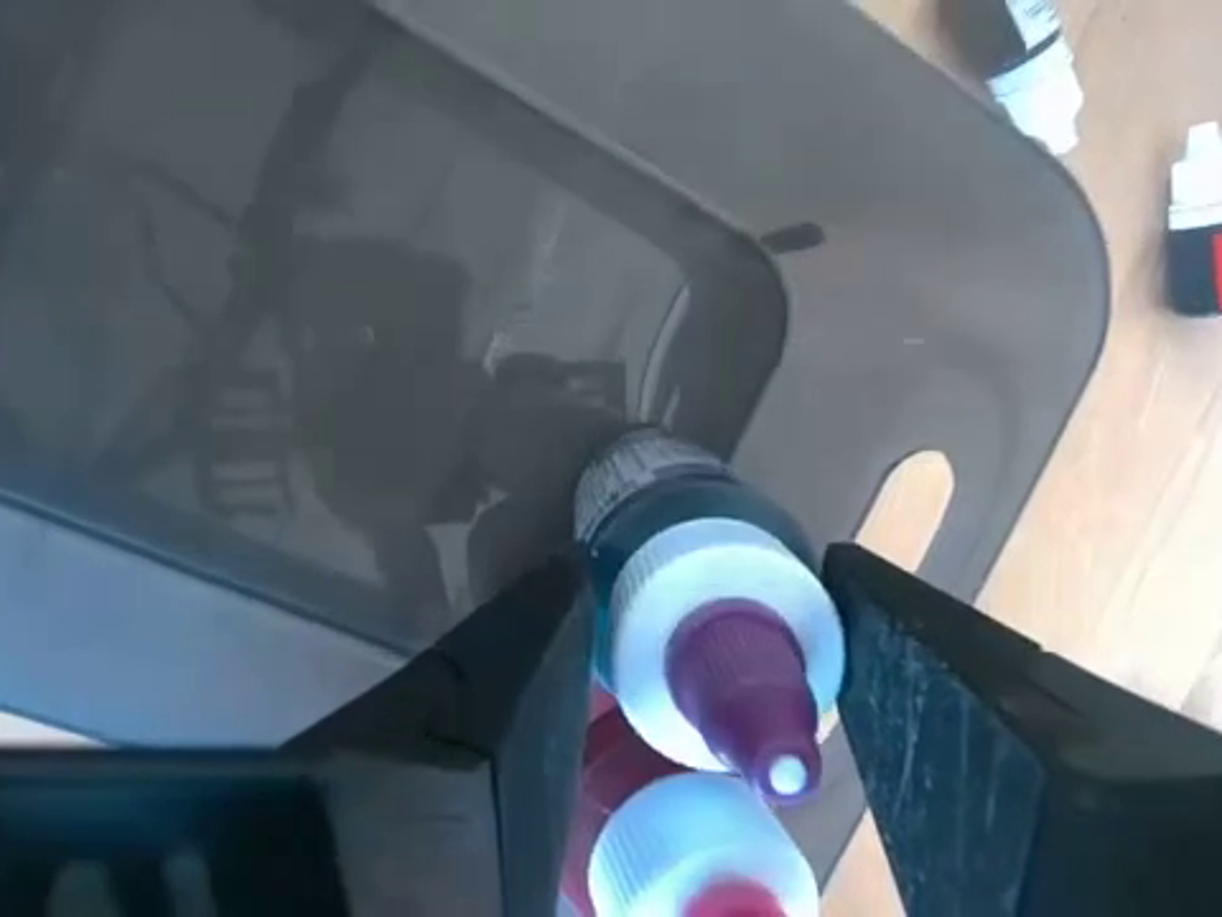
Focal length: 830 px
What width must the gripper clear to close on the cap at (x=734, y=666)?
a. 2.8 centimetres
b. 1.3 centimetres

b. 1.3 centimetres

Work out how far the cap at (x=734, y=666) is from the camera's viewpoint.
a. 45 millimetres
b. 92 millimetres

b. 92 millimetres

